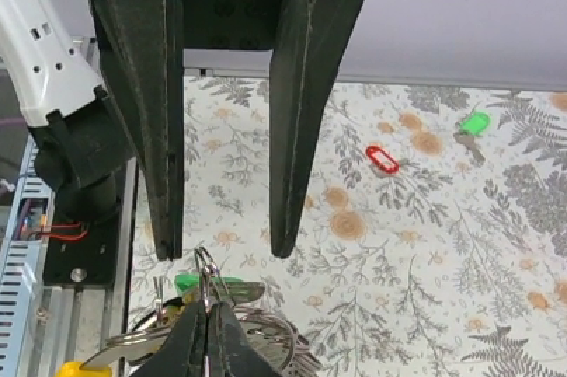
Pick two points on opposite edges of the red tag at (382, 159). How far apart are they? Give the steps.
True size ~ 4.6 cm
Endpoints: (369, 146), (395, 172)
Apparent size = sqrt((395 - 369)**2 + (172 - 146)**2) = 37 px
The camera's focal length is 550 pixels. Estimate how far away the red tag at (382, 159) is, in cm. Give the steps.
Distance = focal length * true size / apparent size = 550 * 4.6 / 37 = 68.4 cm
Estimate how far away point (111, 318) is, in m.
0.524
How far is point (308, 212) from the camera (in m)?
0.613
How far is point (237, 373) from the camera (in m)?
0.094
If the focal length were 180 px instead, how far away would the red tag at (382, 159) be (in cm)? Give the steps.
Distance = focal length * true size / apparent size = 180 * 4.6 / 37 = 22.4 cm
